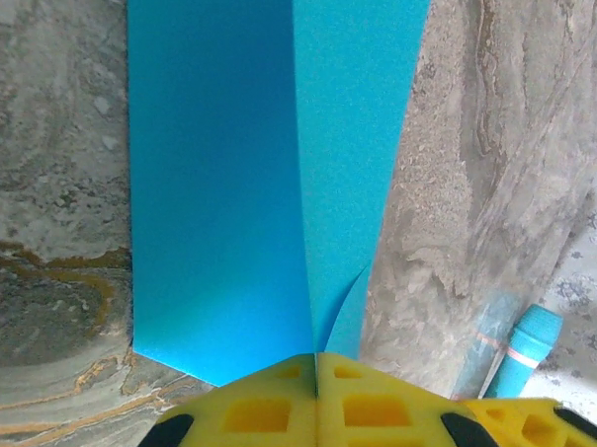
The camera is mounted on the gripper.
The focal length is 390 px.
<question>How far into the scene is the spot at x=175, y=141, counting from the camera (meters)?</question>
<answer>0.080 meters</answer>
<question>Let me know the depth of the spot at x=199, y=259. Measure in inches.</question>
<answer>3.7 inches</answer>
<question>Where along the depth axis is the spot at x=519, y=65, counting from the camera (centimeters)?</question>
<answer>20.2 centimeters</answer>
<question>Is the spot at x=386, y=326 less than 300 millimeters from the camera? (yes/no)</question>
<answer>Yes</answer>
